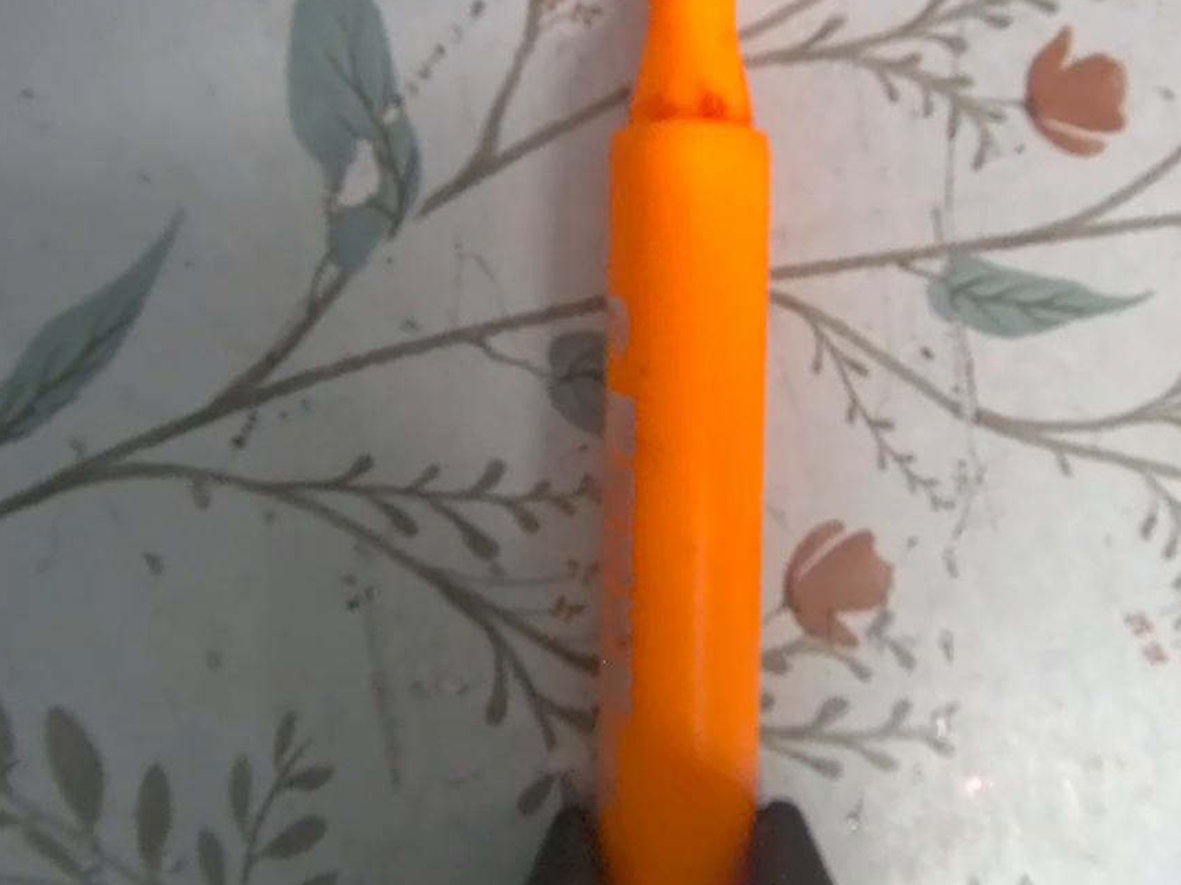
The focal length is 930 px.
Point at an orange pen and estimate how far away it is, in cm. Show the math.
Position in the image: (692, 158)
Edge pixels: (604, 482), (761, 485)
Span in the image = sqrt((761 - 604)**2 + (485 - 482)**2) = 157 px
Physical span ~ 1.4 cm
Depth = focal length * physical span / span in the image = 930 * 1.4 / 157 = 8.3 cm
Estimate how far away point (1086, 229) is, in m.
0.097
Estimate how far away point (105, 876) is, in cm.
9.4
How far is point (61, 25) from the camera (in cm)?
8.8
